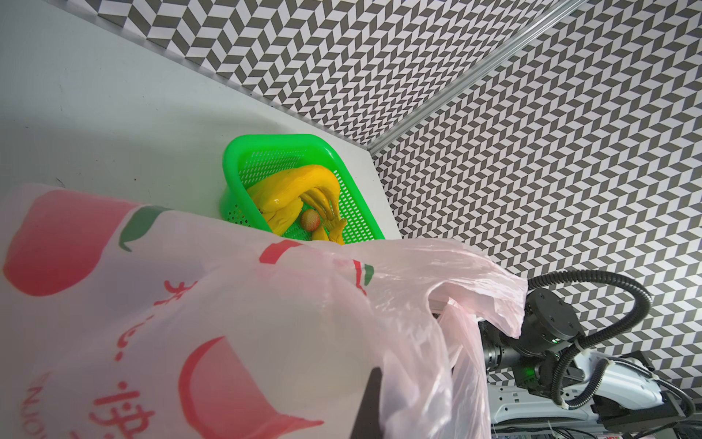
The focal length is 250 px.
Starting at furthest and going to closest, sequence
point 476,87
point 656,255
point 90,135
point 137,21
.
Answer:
point 476,87 > point 656,255 > point 137,21 > point 90,135

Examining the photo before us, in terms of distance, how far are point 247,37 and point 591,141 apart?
824mm

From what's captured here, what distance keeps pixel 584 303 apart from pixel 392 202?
2.109 feet

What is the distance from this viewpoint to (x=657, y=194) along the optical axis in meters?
0.598

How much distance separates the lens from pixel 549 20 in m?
0.656

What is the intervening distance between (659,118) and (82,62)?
106.8 cm

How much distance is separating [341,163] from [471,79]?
0.542m

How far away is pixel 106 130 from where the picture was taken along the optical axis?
29.2 cm

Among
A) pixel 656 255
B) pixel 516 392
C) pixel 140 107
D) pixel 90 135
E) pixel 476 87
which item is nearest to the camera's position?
pixel 90 135

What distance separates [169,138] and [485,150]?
76.9 cm

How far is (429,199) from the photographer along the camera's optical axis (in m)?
0.864

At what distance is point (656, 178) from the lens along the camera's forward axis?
1.955 ft

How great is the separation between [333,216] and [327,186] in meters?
0.060

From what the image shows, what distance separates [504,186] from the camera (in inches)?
29.57

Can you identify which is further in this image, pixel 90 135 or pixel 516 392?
pixel 516 392

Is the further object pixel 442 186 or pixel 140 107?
pixel 442 186

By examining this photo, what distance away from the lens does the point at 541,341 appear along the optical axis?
27.8 centimetres

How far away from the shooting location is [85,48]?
1.008 feet

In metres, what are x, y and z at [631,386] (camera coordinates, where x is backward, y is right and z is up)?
(-0.347, 0.362, -0.195)

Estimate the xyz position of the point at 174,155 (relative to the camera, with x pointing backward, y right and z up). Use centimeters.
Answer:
(-34.4, -28.3, 11.0)

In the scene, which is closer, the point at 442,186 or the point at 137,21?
the point at 137,21

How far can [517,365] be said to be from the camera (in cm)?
31.9

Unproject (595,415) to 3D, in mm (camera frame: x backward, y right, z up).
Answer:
(-419, 374, -281)
